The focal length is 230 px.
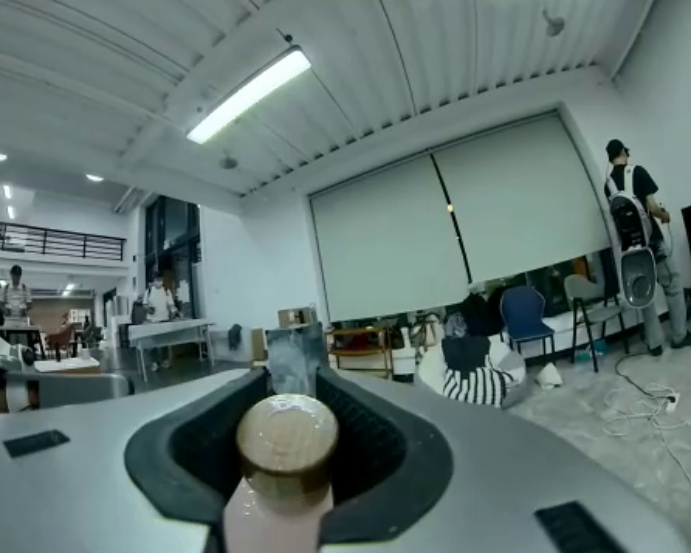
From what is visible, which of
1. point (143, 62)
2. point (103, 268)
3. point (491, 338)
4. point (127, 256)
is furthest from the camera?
point (127, 256)

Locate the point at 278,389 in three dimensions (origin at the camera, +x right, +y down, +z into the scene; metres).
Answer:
(-0.749, 1.362, 2.570)

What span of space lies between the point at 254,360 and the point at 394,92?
12.913ft

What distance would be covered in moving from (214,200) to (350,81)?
8.089ft

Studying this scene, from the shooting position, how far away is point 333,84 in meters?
1.756

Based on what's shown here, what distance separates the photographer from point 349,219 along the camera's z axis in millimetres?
3103

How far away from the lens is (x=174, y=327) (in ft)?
8.744

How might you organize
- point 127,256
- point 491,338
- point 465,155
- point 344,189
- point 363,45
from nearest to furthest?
point 363,45
point 491,338
point 465,155
point 344,189
point 127,256

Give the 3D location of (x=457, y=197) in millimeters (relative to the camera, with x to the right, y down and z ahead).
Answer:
(1346, -892, 2618)

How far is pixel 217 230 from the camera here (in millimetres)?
3784

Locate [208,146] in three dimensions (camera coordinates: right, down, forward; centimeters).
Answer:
(-149.8, -147.5, 207.3)

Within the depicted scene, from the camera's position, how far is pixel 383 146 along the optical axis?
2.642 metres

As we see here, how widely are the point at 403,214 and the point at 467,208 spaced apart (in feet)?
2.450

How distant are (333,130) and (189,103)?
162.9 cm

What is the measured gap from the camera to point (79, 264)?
4.030m

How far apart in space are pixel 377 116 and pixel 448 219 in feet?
4.705

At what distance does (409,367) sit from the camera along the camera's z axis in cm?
257.8

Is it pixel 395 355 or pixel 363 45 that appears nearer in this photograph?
pixel 363 45

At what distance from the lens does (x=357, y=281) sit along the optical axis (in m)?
3.057

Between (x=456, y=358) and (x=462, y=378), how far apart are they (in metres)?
0.282

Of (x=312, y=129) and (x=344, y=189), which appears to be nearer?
(x=312, y=129)

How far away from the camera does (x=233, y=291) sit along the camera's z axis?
141.91 inches

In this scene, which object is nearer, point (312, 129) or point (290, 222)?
point (312, 129)
